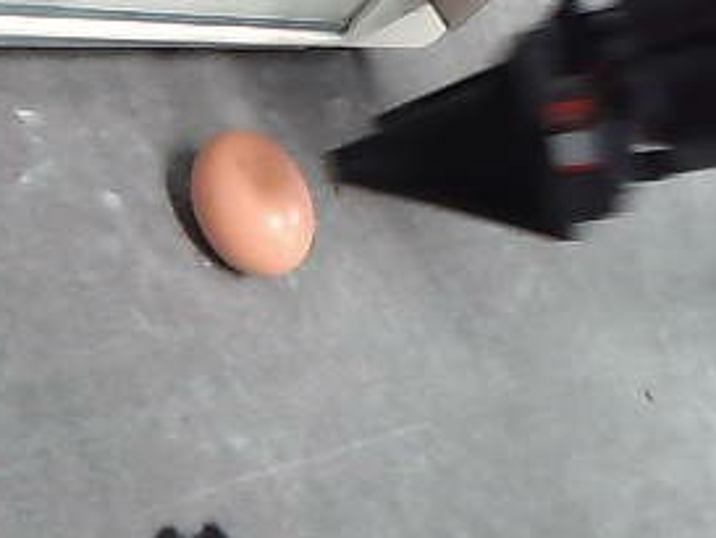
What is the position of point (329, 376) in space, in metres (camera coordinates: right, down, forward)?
(-0.011, 0.042, 0.464)

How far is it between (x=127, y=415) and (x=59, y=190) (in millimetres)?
92

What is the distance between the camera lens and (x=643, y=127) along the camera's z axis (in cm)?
41.3

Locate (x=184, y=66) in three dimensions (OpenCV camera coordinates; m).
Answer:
(-0.074, -0.088, 0.511)

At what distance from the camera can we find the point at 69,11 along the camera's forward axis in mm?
426

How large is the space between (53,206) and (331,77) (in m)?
0.193

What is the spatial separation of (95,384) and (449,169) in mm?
163

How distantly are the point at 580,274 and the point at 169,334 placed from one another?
0.856ft

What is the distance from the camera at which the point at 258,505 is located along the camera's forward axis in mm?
409

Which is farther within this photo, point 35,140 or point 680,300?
point 680,300

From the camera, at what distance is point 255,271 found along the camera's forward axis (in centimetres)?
45.9

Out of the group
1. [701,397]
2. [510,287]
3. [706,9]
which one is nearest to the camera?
[706,9]

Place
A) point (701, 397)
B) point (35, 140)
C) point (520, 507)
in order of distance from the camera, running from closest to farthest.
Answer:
point (35, 140), point (520, 507), point (701, 397)

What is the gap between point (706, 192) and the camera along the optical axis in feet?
2.456

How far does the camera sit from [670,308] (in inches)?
25.60

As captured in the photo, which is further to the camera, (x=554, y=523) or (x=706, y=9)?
(x=554, y=523)

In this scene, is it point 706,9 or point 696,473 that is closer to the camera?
point 706,9

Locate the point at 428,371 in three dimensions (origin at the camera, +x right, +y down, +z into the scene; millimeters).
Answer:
(29, 43, 504)

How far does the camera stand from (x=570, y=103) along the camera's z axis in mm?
418

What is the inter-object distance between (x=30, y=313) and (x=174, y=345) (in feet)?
0.186

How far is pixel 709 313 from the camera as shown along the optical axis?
0.672 m

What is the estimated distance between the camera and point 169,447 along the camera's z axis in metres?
0.398

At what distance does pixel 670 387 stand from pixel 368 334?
7.46 inches
